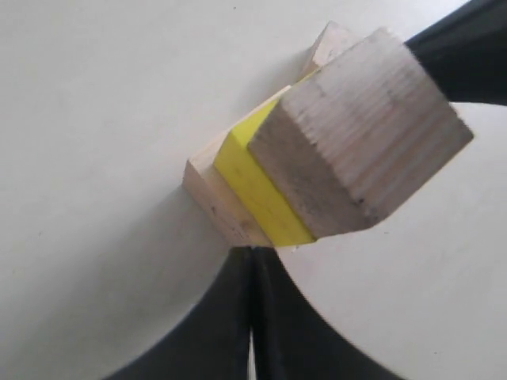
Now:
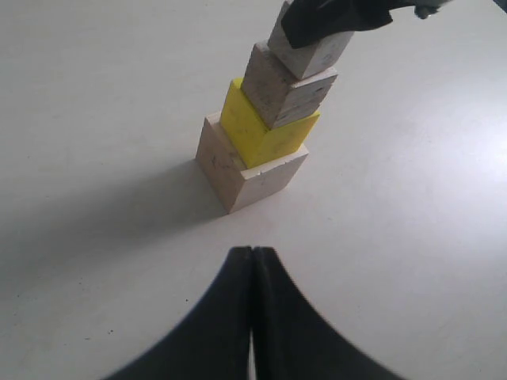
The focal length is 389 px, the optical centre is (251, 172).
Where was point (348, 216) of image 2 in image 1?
[413, 224]
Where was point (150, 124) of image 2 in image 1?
[101, 139]
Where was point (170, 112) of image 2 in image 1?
[129, 109]
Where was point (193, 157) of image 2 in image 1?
[180, 183]
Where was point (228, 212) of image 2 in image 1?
hidden
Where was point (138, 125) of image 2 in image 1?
[82, 145]
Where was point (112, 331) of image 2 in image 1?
out of view
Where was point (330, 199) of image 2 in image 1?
hidden
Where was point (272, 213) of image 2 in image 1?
[308, 246]
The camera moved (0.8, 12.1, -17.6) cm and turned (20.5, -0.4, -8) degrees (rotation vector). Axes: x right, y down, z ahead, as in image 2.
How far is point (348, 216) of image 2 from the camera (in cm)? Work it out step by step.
Same point in image 1: (413, 224)
Lens distortion: small
With the camera's turn undone = (413, 224) rotated by (-20.5, 0.4, 8) degrees = (418, 407)
Disparity in y = 407 - 216 = 191 px
Pixels from centre = 407 - 172 = 235 px
Depth = (focal length * move down - pixels from centre * move ahead) / disparity = (389 * 12.1 - 235 * (-17.6)) / 191 = (4706.9 - (-4136)) / 191 = 8842.9 / 191 = 46.3 cm
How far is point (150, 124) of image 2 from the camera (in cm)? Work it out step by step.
Same point in image 1: (101, 139)
Lens distortion: small
With the camera's turn undone = (101, 139) rotated by (-20.5, 0.4, 8) degrees = (97, 259)
Disparity in y = 259 - 124 = 135 px
Pixels from centre = 259 - 172 = 87 px
Depth = (focal length * move down - pixels from centre * move ahead) / disparity = (389 * 12.1 - 87 * (-17.6)) / 135 = (4706.9 - (-1531.2)) / 135 = 6238.1 / 135 = 46.2 cm
